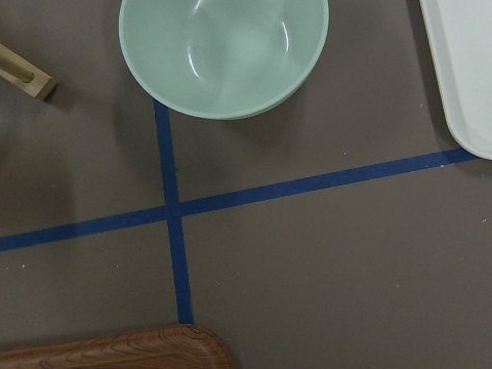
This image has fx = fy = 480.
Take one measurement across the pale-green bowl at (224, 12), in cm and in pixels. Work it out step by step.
Physical span ≈ 13.4 cm
Edges: (119, 21), (327, 21)
Apparent span = 327 − 119 = 208 px
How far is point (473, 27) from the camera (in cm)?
35.2
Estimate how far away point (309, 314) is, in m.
0.315
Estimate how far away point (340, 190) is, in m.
0.333
